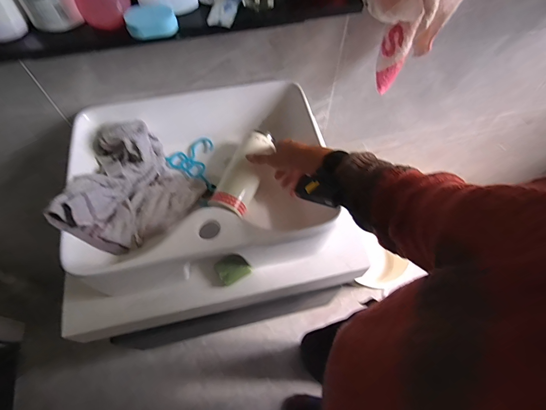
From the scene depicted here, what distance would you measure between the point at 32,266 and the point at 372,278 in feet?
4.31

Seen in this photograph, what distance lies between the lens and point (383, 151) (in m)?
1.10

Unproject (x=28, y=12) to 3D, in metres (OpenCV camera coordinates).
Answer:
(-0.332, -0.261, 0.441)

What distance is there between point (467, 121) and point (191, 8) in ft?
3.13

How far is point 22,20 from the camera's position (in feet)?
1.46

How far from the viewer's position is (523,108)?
1061mm

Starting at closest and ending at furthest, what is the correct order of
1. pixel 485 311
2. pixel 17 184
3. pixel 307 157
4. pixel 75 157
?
pixel 485 311 → pixel 307 157 → pixel 75 157 → pixel 17 184

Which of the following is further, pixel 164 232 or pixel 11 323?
pixel 11 323

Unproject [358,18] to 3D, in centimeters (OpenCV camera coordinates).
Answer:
(17.2, -37.4, 65.5)

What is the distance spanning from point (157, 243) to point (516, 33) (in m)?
0.93

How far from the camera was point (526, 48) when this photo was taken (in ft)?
2.65

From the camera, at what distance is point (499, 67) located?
2.834 ft

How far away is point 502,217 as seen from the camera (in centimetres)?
21.1

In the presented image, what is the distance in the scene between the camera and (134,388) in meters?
1.19

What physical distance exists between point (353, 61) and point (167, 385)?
1247 mm

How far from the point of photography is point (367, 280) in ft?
4.35

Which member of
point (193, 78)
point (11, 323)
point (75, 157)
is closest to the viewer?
point (75, 157)

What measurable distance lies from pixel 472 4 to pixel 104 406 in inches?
62.08

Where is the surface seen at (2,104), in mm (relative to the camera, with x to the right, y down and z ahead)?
(-537, -199, 643)

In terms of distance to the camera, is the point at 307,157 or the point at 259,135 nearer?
the point at 307,157

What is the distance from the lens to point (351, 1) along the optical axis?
0.51 m

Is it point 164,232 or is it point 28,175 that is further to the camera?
point 28,175

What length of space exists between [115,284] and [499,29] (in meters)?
0.98
